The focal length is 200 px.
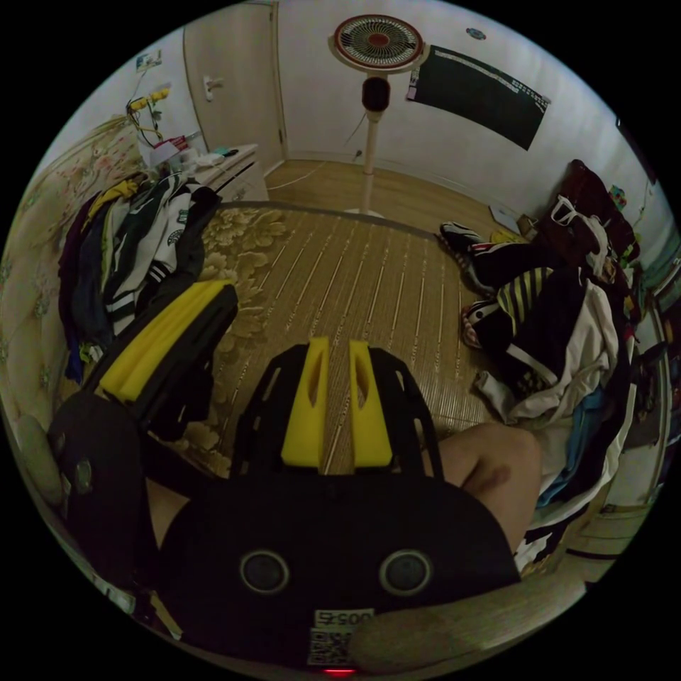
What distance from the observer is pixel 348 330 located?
0.48 meters

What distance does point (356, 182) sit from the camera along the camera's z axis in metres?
1.73

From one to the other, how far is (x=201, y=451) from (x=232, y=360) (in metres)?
0.25

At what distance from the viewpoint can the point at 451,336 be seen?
0.49m

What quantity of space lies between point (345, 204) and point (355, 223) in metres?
1.24

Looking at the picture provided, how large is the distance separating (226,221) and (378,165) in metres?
2.36

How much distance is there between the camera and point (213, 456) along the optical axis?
36.8 centimetres

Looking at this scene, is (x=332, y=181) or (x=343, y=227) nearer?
(x=343, y=227)

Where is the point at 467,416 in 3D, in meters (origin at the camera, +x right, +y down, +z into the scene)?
(0.310, 0.181, 0.417)

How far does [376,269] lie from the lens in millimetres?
552

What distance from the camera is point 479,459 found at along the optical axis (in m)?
0.24

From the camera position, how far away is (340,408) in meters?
0.42

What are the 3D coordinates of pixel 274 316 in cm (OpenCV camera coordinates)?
(-17.6, -6.8, 49.0)

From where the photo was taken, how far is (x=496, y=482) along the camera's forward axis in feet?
0.62

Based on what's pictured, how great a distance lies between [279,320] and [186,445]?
1.346 feet

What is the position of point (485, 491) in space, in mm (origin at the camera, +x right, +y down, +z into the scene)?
(204, 211, 190)

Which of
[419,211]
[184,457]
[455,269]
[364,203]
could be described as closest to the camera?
[184,457]

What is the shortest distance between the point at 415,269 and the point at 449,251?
0.616ft

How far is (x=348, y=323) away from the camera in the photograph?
49.0cm

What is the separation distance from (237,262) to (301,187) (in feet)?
5.72

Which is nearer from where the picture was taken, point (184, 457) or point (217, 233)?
point (184, 457)

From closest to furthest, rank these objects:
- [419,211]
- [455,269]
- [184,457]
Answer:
1. [184,457]
2. [455,269]
3. [419,211]

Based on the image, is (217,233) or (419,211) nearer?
(217,233)
